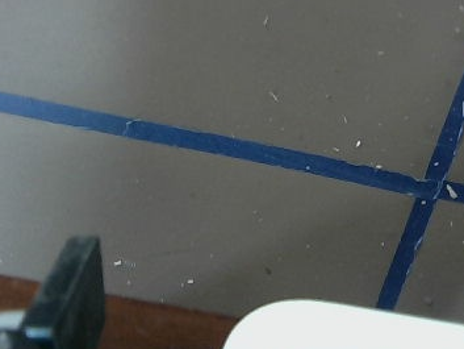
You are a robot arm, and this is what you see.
left/right + up/down from the gripper axis to the white handle at (x=288, y=336)
Answer in a sentence.
Answer:
Go 0.1 cm to the right and 2.8 cm down.
